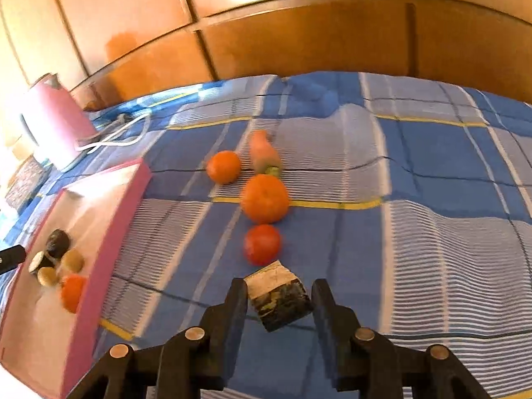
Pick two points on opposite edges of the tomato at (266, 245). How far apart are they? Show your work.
True size ≈ 2.8 cm
Opposite edges: (242, 245), (282, 245)
Apparent size = 282 - 242 = 40 px
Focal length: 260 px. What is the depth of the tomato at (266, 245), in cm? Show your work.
Depth = focal length * true size / apparent size = 260 * 2.8 / 40 = 18.2 cm
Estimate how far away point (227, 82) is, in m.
0.448
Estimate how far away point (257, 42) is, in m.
0.388
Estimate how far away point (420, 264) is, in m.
0.151
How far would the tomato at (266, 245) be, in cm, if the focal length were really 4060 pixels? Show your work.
Depth = focal length * true size / apparent size = 4060 * 2.8 / 40 = 284.2 cm
